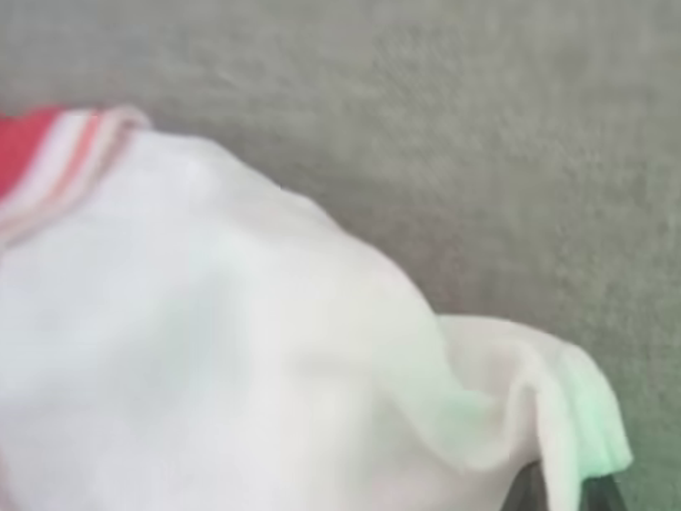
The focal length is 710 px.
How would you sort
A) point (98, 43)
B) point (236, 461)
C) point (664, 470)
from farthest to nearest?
point (98, 43), point (236, 461), point (664, 470)

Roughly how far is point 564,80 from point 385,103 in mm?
30

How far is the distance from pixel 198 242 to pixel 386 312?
3.5cm

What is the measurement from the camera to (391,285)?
11.0 centimetres

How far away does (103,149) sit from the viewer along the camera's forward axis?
13.7cm

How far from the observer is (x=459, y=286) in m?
0.12

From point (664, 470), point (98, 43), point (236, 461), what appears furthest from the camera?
point (98, 43)

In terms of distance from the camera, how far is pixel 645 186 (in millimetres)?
104

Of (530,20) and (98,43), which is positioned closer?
(530,20)

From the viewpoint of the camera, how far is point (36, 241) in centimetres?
14.1

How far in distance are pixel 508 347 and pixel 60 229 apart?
0.265 feet

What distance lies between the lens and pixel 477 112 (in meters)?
0.12

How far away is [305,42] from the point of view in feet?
0.44

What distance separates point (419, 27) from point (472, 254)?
3.9 centimetres

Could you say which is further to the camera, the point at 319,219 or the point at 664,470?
the point at 319,219

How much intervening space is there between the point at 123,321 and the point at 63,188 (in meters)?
0.03

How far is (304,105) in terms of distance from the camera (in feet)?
0.43

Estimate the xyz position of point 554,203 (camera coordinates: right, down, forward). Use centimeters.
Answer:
(3.3, -0.9, 11.0)

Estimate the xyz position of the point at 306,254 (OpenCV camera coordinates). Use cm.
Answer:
(-0.5, 0.0, 11.7)

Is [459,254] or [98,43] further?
[98,43]

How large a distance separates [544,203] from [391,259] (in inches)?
1.06

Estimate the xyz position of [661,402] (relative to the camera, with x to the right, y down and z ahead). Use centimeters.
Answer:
(4.7, 2.2, 9.9)

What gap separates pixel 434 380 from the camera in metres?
0.10
